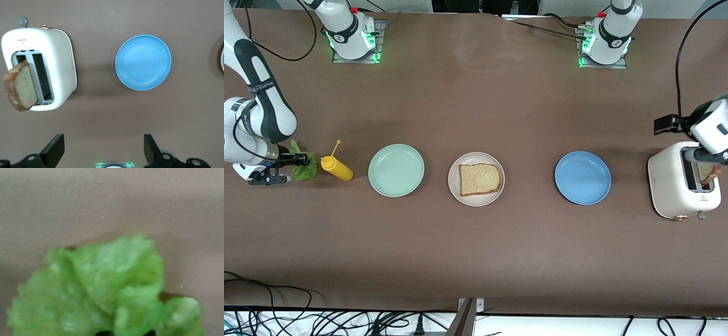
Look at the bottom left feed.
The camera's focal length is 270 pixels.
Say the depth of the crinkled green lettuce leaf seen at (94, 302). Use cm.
14.2 centimetres
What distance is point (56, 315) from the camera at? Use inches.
5.8 inches
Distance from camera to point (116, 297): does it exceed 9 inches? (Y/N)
N
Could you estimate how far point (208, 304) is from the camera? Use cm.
15.1 centimetres
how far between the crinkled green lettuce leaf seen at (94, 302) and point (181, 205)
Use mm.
66 millimetres
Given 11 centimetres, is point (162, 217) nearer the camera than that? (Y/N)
N
